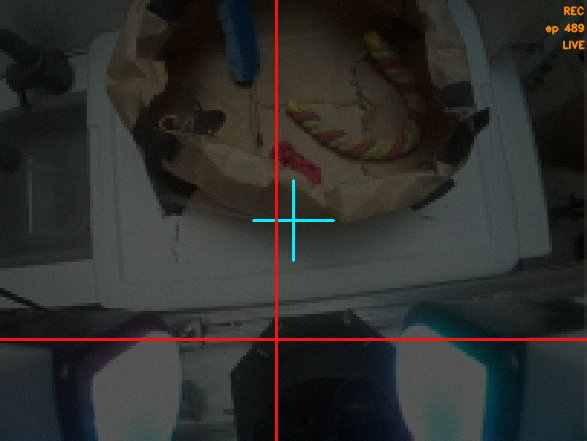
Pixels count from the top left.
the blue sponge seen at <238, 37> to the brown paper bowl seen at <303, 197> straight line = 18 centimeters
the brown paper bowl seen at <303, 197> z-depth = 17 centimeters
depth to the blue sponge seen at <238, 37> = 26 centimeters
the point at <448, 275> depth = 28 centimeters
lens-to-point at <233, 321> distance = 28 centimeters
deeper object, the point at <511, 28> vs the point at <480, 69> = The point at <480, 69>
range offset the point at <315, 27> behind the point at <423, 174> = 12 centimeters
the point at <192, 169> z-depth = 19 centimeters
